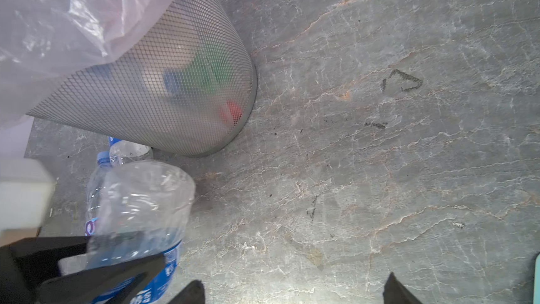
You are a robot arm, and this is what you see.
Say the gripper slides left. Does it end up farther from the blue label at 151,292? No
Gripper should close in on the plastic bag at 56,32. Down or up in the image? Up
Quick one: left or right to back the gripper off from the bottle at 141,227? Right
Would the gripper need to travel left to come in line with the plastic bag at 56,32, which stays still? Yes
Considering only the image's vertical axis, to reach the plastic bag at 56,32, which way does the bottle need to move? Up
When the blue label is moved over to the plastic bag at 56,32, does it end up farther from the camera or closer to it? Closer
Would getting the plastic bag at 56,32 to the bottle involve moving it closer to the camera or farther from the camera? Farther
